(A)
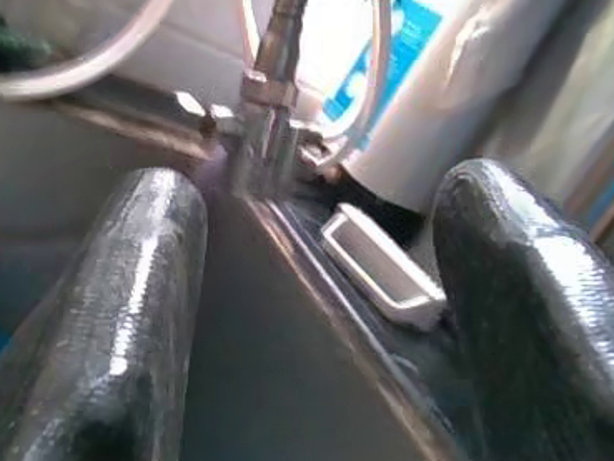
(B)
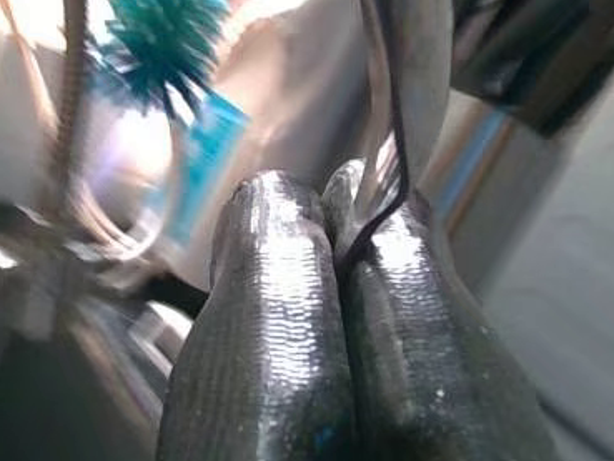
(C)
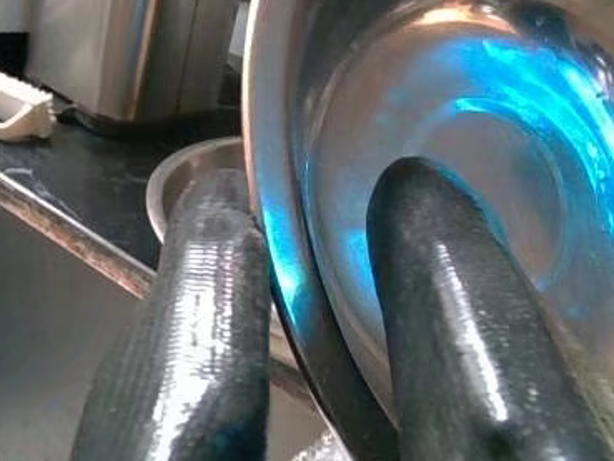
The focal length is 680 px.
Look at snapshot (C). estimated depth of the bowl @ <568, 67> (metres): 0.160
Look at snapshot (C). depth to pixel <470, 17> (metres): 0.151
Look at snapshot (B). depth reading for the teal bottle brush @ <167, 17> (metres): 0.288
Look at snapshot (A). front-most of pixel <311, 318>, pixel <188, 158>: pixel <311, 318>
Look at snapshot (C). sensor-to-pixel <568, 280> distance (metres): 0.161
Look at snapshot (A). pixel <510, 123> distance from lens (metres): 0.392
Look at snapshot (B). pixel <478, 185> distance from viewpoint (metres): 0.377
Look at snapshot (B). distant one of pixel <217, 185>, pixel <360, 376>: pixel <217, 185>
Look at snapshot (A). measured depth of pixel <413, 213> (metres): 0.433
